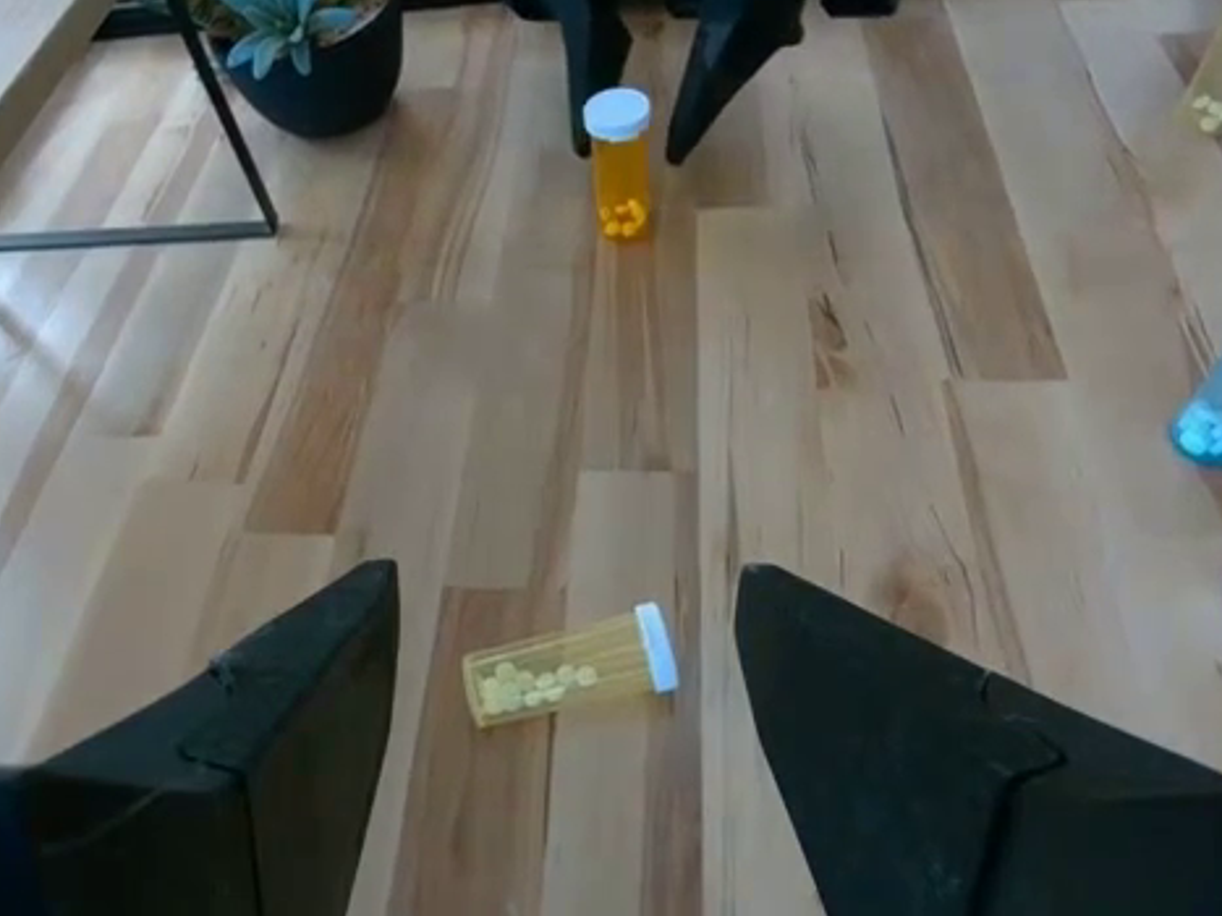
> How much jaw opening does the pale yellow bottle seen at (x=571, y=666) require?
About 0.025 meters.
> The pale yellow bottle seen at (x=571, y=666) — depth?
About 0.273 meters.
